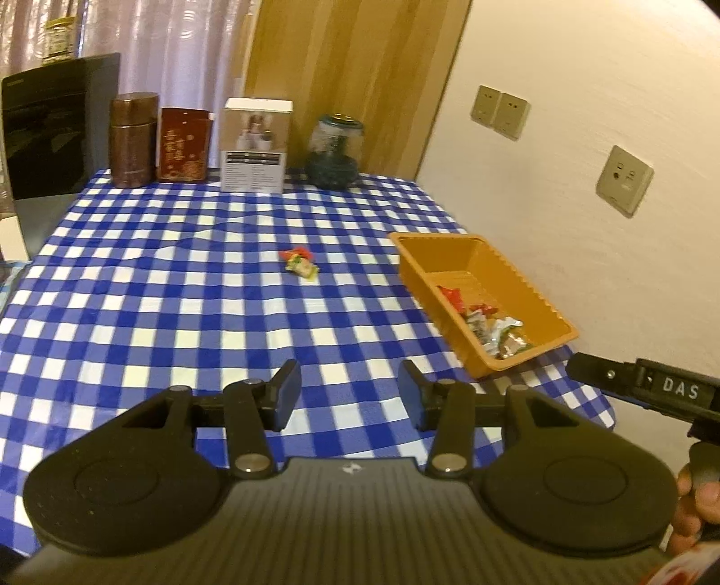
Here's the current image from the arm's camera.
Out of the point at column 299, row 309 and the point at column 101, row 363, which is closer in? the point at column 101, row 363
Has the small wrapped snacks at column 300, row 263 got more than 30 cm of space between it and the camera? yep
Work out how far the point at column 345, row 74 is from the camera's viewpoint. 68.7 cm
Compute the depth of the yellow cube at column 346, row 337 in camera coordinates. I can't find the yellow cube in this picture.
